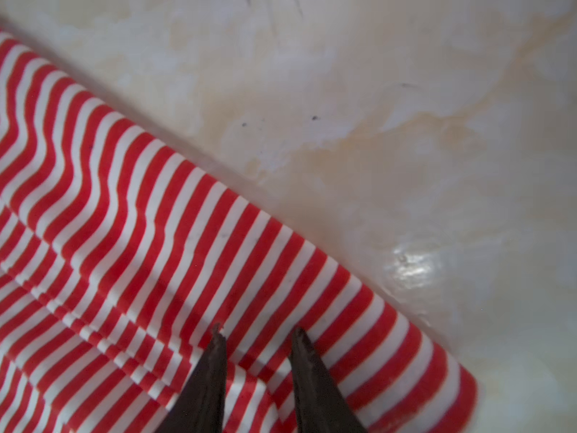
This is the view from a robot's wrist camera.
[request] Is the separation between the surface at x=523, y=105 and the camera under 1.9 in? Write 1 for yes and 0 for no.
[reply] 0
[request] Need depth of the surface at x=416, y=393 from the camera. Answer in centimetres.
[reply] I'd say 9.1 cm.
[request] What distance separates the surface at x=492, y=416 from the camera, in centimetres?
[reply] 9.9 cm from the camera.
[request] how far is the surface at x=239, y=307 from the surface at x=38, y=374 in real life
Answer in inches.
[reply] Estimated: 4.0 in.
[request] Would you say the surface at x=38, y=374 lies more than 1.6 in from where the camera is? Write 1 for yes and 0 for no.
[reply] 1
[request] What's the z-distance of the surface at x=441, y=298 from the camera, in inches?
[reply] 3.6 in or so.
